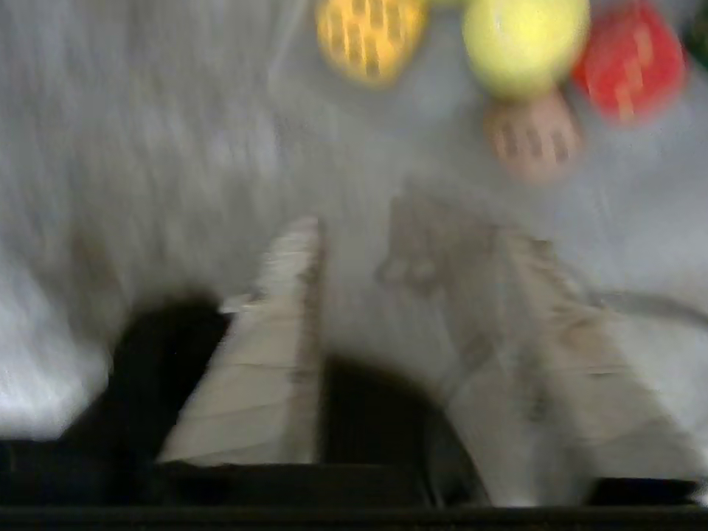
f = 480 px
- What's the camera depth reading for point <389, 301>, in cm? Format: JSON
- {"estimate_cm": 45.0}
- Work out how much farther point <46, 391> lies from the camera than point <559, 87> does. I need it in cm. Format: JSON
- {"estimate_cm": 41.4}
- Estimate how far from the lens point <173, 52> is. I need it in cm. Format: JSON
- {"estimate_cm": 33.1}
- How far into the scene is point <189, 59>, counting from the camera, in cm? Format: JSON
- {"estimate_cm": 33.2}
- Work out how far point <389, 301> is from point <316, 37>. I need it in cm. Format: JSON
- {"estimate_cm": 23.8}
